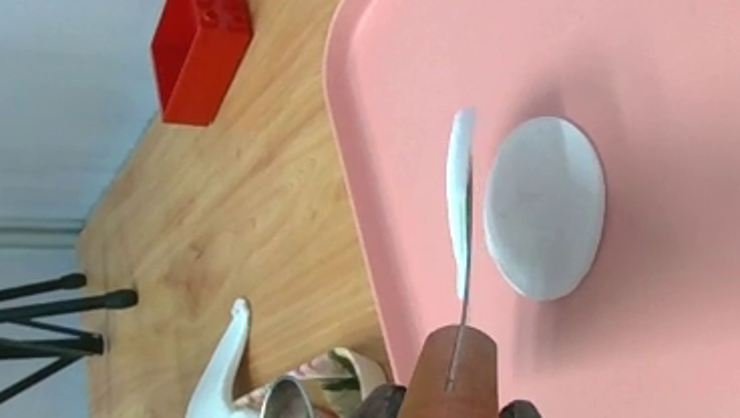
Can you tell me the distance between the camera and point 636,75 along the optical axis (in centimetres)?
26.1

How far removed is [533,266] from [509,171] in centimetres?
3.8

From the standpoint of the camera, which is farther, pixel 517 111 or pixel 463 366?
pixel 517 111

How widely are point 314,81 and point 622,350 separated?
267mm

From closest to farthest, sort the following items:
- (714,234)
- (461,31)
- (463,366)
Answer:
(463,366) → (714,234) → (461,31)

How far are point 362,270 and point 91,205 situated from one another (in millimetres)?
698

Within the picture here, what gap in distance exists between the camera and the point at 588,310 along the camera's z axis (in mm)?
276

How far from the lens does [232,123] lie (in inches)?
23.36

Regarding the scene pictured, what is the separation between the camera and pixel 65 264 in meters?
1.116

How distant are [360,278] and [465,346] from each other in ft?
0.895

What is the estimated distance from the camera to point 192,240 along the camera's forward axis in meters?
0.669

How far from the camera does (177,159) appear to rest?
27.46 inches

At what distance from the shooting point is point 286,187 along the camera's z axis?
1.671 feet

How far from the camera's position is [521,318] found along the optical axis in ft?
1.005

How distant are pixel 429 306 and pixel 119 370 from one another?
0.586m

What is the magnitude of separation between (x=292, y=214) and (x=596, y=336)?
26.0 centimetres

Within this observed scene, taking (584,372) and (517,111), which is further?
(517,111)

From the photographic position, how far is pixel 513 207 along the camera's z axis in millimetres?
314

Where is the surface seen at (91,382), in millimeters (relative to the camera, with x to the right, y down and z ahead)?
(-308, 197, 1001)

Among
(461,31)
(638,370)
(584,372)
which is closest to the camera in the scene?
(638,370)

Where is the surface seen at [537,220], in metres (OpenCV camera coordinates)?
(0.060, 0.004, 0.301)

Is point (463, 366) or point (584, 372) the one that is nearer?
point (463, 366)

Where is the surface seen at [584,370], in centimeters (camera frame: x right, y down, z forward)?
(7.1, 5.3, 27.6)
